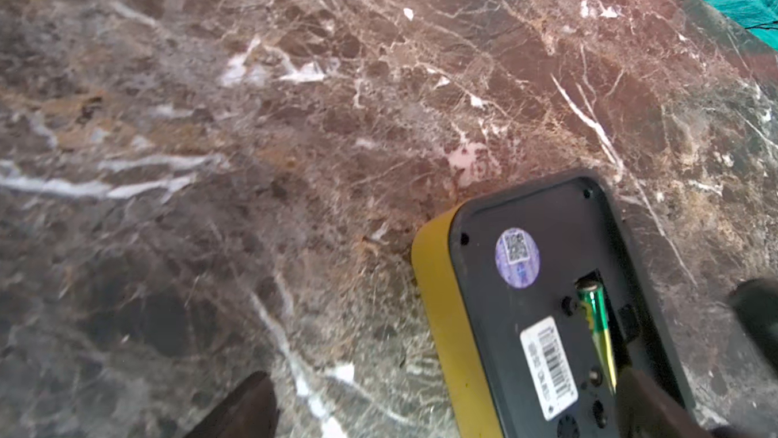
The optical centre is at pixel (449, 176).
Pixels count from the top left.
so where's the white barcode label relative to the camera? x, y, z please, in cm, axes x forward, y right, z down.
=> (15.8, 4.5, 7.6)
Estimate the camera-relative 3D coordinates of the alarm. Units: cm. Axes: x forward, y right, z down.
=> (15.6, 2.4, 5.2)
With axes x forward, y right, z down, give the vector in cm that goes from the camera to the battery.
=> (17.4, 6.9, 6.5)
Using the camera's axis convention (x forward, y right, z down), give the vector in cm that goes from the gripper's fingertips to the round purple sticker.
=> (7.0, 3.2, -1.6)
